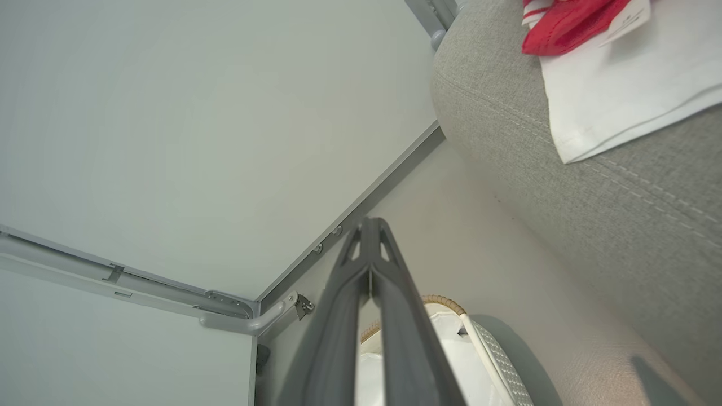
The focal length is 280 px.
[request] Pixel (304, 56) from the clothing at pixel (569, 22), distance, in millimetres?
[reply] 484 millimetres
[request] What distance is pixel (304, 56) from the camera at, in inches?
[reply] 21.6 inches
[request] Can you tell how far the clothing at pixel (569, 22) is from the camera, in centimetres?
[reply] 16.8 centimetres
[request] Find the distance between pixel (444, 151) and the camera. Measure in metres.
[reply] 0.731 metres
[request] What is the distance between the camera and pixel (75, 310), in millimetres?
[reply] 574 millimetres
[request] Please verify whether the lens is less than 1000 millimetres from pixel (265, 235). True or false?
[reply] true
